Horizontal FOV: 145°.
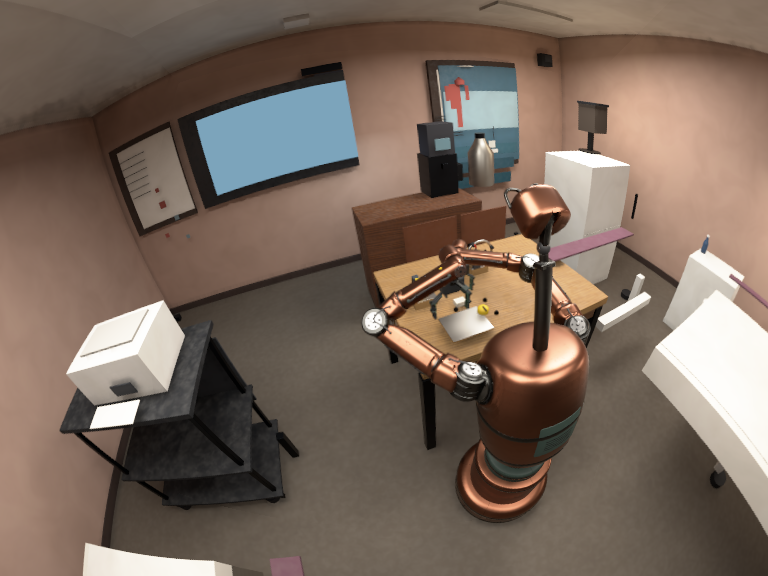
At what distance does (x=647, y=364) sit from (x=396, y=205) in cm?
220.6

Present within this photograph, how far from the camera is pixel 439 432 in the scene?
180.6cm

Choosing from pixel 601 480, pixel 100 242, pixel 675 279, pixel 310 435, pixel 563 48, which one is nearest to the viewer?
pixel 601 480

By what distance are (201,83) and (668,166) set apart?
5.07m

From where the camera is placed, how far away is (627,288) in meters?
2.58

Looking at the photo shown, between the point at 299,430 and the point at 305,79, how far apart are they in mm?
3138

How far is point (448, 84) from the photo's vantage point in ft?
9.26

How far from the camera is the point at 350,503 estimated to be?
57.98 inches

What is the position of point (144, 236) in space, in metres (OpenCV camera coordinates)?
(-2.891, -0.622, 2.833)

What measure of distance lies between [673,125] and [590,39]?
5.109 feet

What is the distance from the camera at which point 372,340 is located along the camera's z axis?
261.3cm

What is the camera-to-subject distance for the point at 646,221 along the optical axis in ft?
8.74

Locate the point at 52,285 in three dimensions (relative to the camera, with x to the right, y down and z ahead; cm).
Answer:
(-268.3, -2.0, 139.3)

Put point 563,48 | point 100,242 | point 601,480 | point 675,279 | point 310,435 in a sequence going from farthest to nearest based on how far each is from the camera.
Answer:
point 563,48
point 675,279
point 100,242
point 310,435
point 601,480

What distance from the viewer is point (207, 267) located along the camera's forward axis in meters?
3.31

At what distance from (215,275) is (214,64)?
8.139ft

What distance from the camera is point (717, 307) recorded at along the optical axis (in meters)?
1.07

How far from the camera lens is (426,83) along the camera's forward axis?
9.380 feet

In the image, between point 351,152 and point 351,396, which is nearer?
point 351,396

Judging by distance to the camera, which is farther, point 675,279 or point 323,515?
point 675,279

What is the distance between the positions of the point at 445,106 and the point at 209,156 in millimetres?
2615

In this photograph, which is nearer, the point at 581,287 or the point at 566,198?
the point at 581,287

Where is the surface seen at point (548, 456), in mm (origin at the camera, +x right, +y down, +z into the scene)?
(590, 605, 862)
